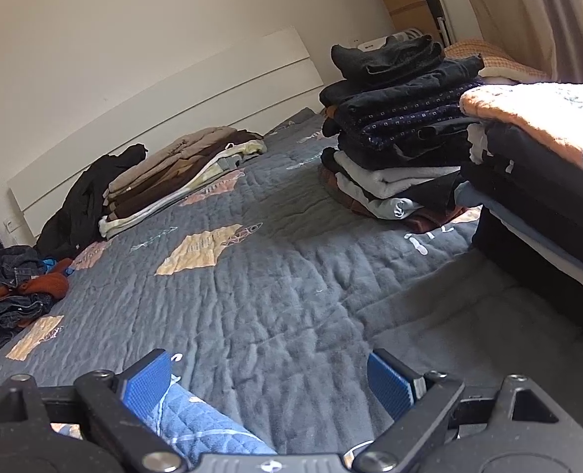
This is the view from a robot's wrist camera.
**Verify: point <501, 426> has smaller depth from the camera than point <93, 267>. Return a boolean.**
true

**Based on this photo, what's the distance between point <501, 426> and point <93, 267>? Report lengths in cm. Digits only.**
129.1

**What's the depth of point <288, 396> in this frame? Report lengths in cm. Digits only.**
35.9

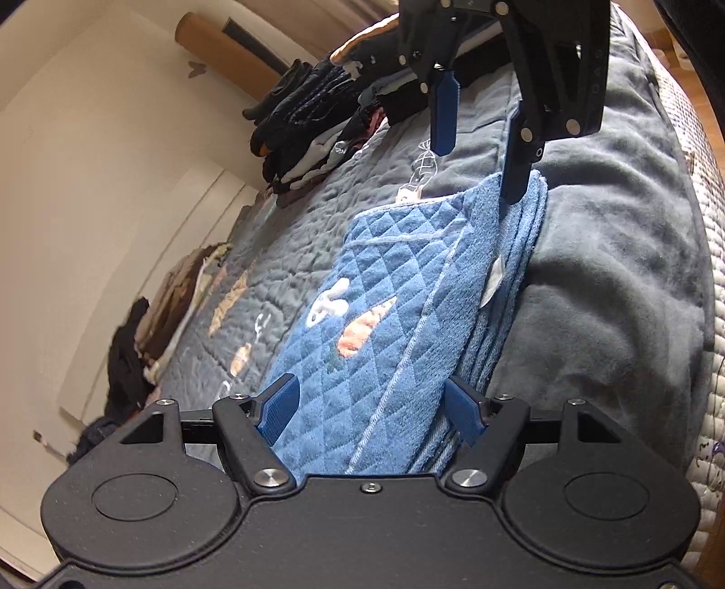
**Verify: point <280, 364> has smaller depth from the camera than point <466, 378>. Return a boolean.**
false

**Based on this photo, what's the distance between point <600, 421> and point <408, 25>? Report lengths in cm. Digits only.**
22.0

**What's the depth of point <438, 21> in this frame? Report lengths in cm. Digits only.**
13.5

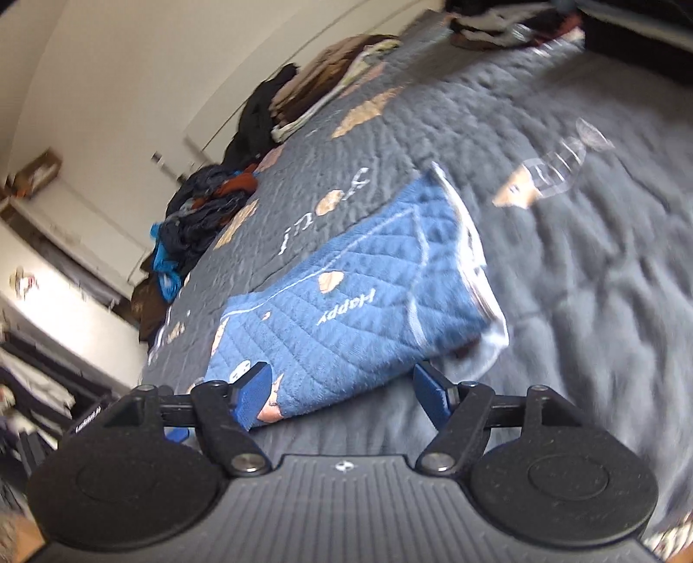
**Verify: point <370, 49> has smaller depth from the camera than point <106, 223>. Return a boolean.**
true

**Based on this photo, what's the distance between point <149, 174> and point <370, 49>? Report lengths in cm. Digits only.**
180.5

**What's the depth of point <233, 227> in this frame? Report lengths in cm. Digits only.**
102.3

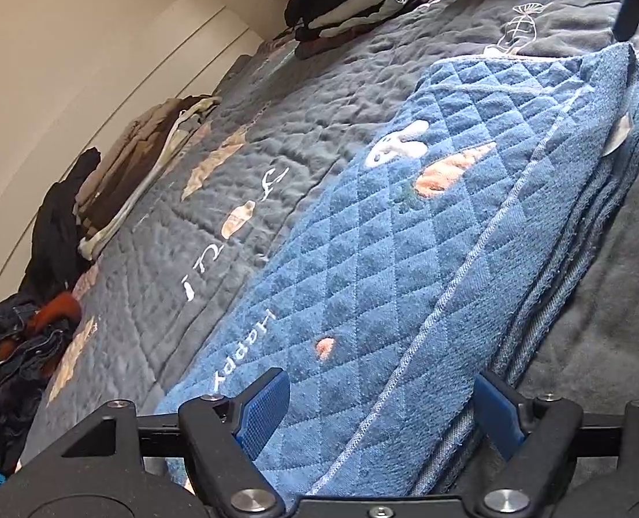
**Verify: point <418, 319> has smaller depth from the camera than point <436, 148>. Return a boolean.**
true

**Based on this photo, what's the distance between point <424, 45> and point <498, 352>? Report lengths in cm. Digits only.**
45.5

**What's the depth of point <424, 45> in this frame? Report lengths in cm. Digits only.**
48.5

